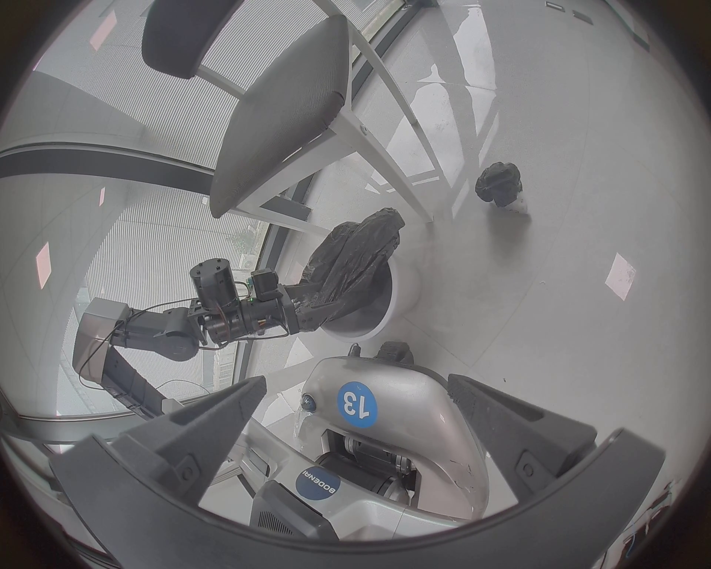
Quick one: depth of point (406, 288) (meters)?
Roughly 0.392 m
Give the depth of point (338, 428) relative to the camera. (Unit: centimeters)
Roughly 37.4 cm
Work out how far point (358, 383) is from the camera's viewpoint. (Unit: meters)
Roughly 0.360 m
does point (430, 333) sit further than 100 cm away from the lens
No
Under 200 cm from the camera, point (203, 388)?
Yes
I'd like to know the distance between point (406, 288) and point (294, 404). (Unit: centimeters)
Roughly 89.8 cm
